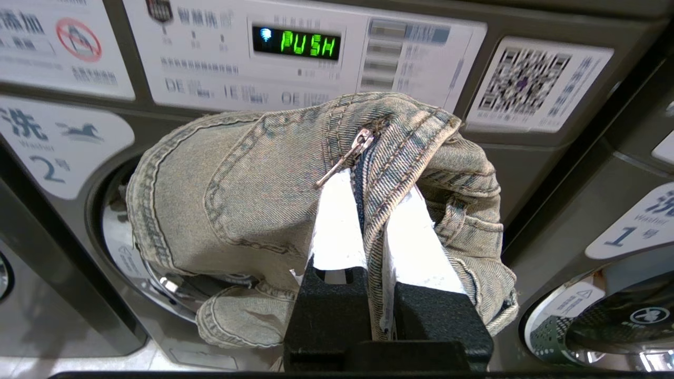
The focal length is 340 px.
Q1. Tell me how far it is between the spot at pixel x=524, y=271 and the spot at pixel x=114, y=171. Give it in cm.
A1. 60

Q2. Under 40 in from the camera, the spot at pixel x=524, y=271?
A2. Yes

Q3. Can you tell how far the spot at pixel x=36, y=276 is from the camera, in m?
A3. 0.60

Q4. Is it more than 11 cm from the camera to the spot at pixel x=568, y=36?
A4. Yes

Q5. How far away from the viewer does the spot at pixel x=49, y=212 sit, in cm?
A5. 54

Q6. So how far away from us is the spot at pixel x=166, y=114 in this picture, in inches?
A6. 13

